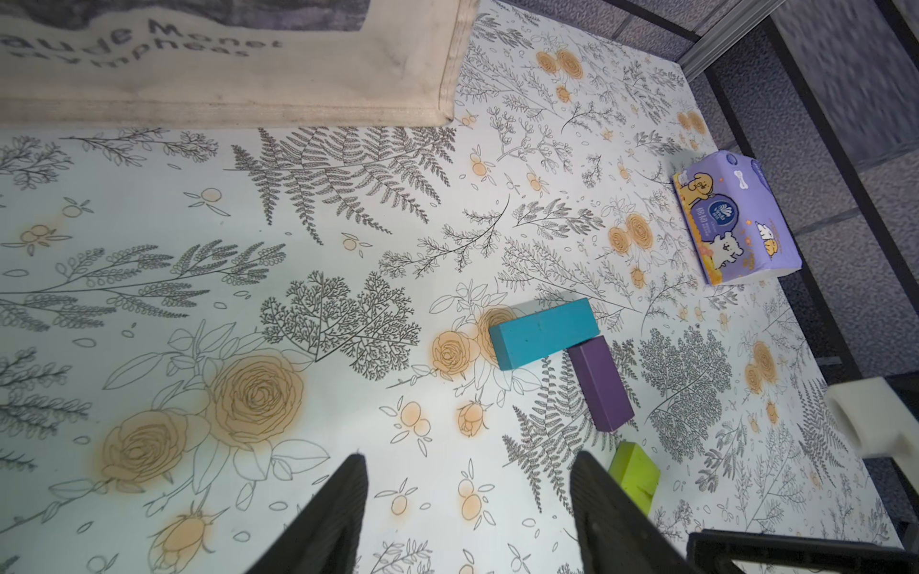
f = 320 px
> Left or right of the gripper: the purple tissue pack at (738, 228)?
right
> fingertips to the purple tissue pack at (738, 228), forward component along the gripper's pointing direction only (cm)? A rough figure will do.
27 centimetres
